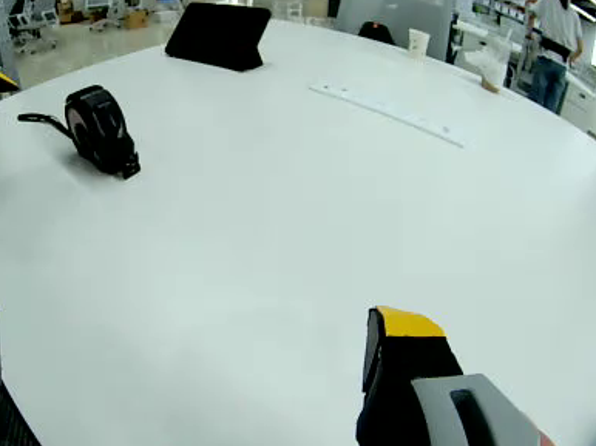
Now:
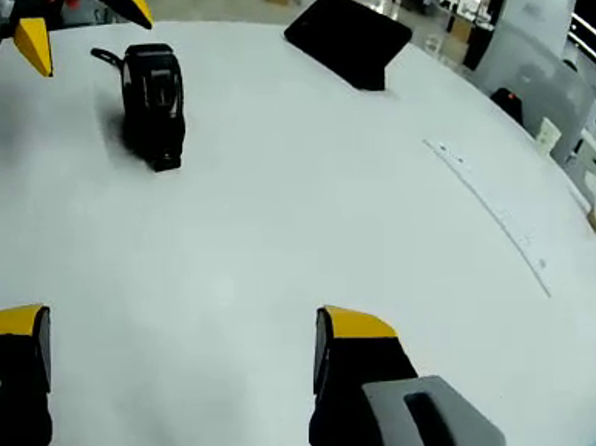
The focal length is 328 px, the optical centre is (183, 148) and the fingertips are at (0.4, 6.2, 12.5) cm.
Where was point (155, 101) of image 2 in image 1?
[107, 126]
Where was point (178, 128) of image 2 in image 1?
[128, 143]
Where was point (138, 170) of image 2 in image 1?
[110, 184]
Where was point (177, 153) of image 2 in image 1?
[135, 161]
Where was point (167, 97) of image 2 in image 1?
[116, 121]
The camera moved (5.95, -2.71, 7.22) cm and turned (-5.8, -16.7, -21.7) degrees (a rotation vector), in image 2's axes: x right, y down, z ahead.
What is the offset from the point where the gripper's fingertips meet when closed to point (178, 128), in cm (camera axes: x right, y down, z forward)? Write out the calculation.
In image 1: (128, 143)
Lens distortion: small
Corrected for the turn = (128, 143) rotated by (5.8, 16.7, 21.7) degrees = (234, 108)
Shift in x = 234 - 178 = 56 px
Pixels from centre = 234 - 183 = 51 px
Depth = (focal length · move right - pixels from centre · move ahead) / shift = (328 · 5.95 - 51 · 7.22) / 56 = (1951.6 - 368.22) / 56 = 1583.38 / 56 = 28.3 cm
Right of the camera = (x - centre x) · depth / focal length = (178 - 183) · 28.3 / 328 = -0.4 cm
Down from the camera = (y - centre y) · depth / focal length = (128 - 148) · 28.3 / 328 = -1.7 cm
From the fingertips = (right, down, depth) - fingertips = (-0.4, -1.7, 28.3) - (0.4, 6.2, 12.5) = (-0.8, -7.9, 15.8) cm
Between the fingers? no
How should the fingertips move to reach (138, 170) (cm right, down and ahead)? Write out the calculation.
In image 1: (110, 184)
Lens distortion: small
Corrected for the turn = (110, 184) rotated by (5.8, 16.7, 21.7) degrees = (203, 140)
Shift in x = 203 - 138 = 65 px
Pixels from centre = 203 - 183 = 20 px
Depth = (focal length · move right - pixels from centre · move ahead) / shift = (328 · 5.95 - 20 · 7.22) / 65 = (1951.6 - 144.4) / 65 = 1807.2 / 65 = 27.8 cm
Right of the camera = (x - centre x) · depth / focal length = (138 - 183) · 27.8 / 328 = -3.8 cm
Down from the camera = (y - centre y) · depth / focal length = (170 - 148) · 27.8 / 328 = 1.9 cm
From the fingertips = (right, down, depth) - fingertips = (-3.8, 1.9, 27.8) - (0.4, 6.2, 12.5) = (-4.2, -4.3, 15.3) cm
Between the fingers? no
